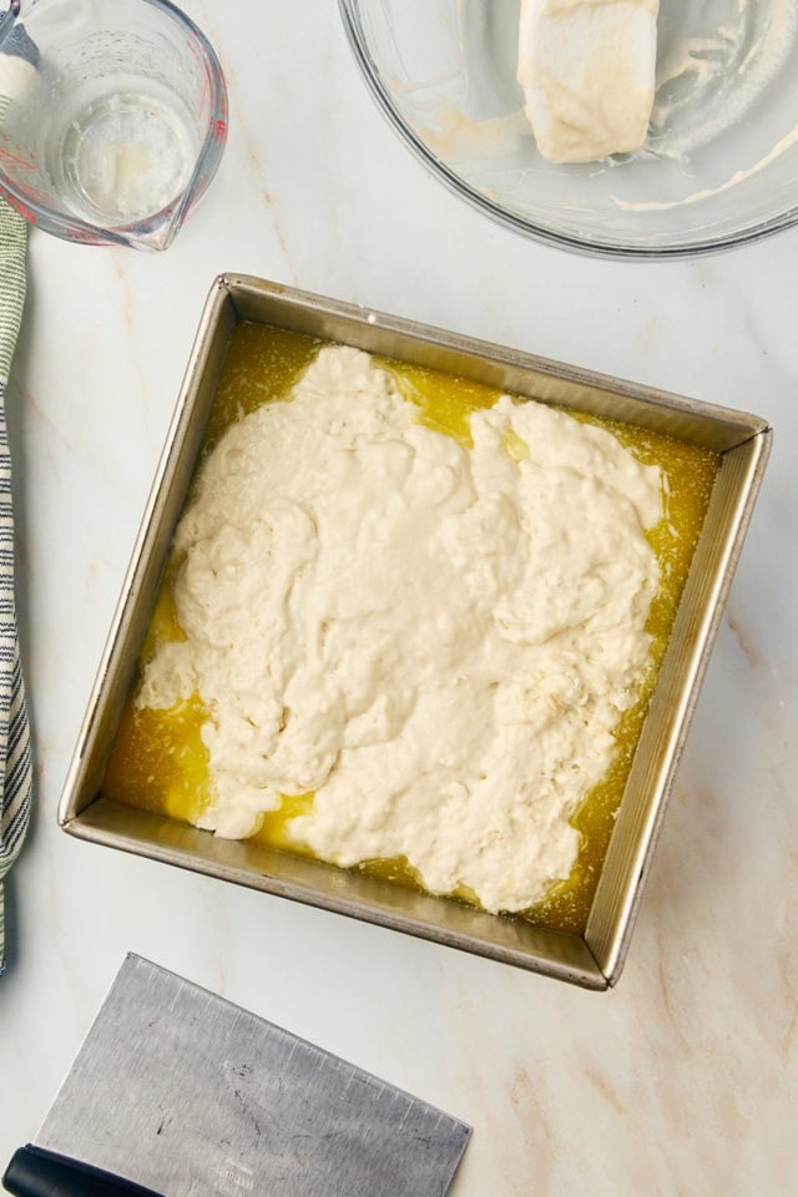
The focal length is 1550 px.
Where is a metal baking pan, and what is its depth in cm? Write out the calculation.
Position in the image: (667, 693)
Opposite edges: (353, 913), (503, 349)
Size in pixels = √((503 - 353)² + (913 - 349)²) = 584 px
Actual size ≈ 22.7 cm
Distance from the camera = focal length · actual size / size in pixels = 1550 · 22.7 / 584 = 60.2 cm
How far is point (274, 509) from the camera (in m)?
0.619
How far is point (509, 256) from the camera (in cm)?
68.3
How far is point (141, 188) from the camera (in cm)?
67.0
